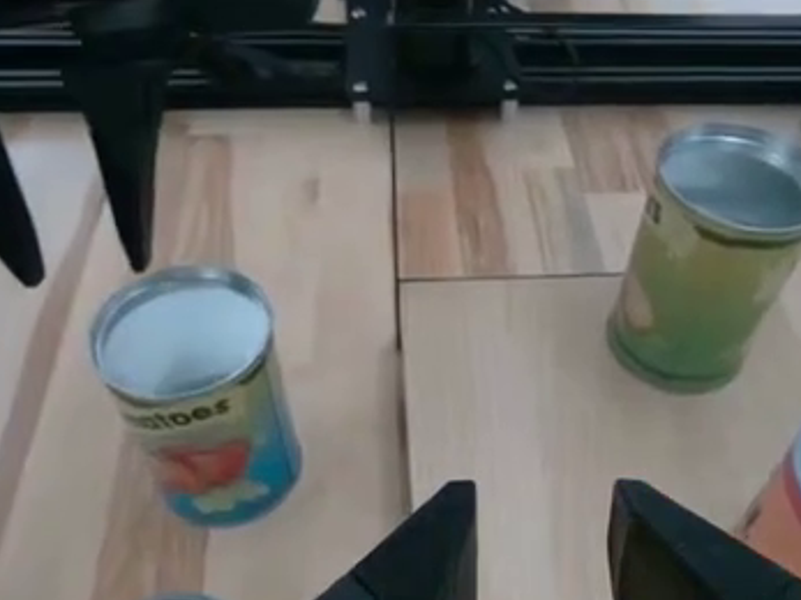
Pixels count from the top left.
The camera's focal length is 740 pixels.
(1) lateral offset of the tomato-label can @ [190, 395] from the gripper fingers? [inches] Count left as positive.
Solution: +4.6
(2) Still short of the tomato-label can @ [190, 395] after the jaws advance 2 in straight ahead? Answer yes or no.
Solution: yes
